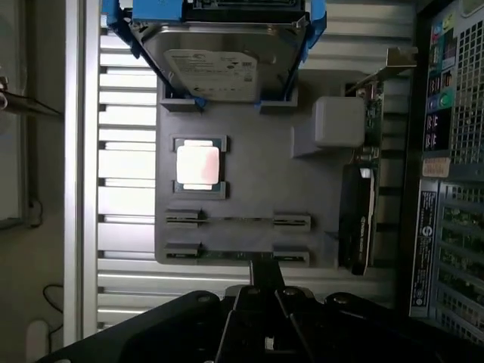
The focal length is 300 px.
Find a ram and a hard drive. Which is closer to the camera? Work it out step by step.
Ram: at (228, 256), depth: about 31.7 cm
Hard drive: at (222, 63), depth: about 20.5 cm
Depths: 20.5 < 31.7
Closer to the camera: hard drive
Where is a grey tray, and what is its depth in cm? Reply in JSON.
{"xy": [249, 162], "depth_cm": 30.9}
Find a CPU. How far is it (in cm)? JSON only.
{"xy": [197, 165], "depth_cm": 29.7}
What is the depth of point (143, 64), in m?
0.317
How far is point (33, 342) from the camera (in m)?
1.257
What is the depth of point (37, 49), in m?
1.162
